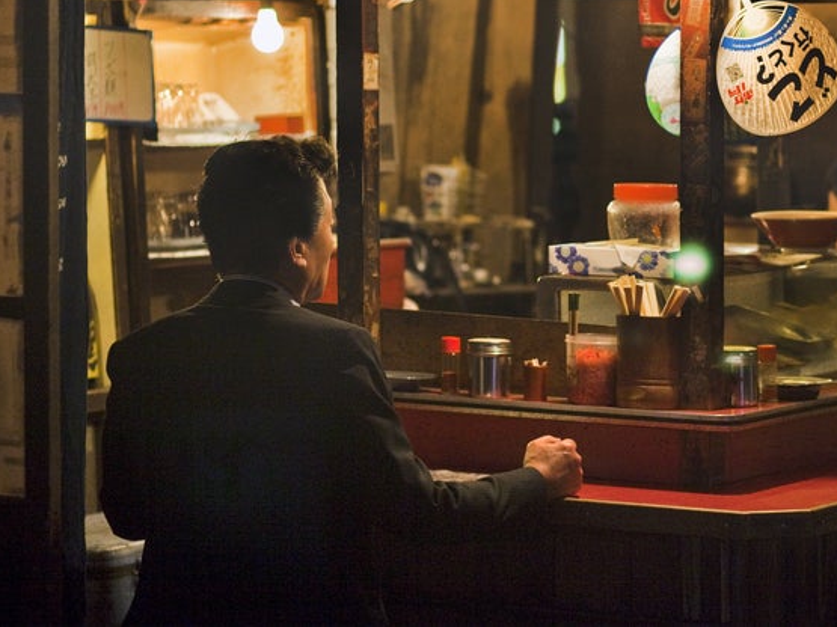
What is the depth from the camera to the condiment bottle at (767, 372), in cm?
641.4
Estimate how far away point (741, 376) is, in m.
6.305
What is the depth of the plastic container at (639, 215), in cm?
686.7
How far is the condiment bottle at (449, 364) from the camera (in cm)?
669.9
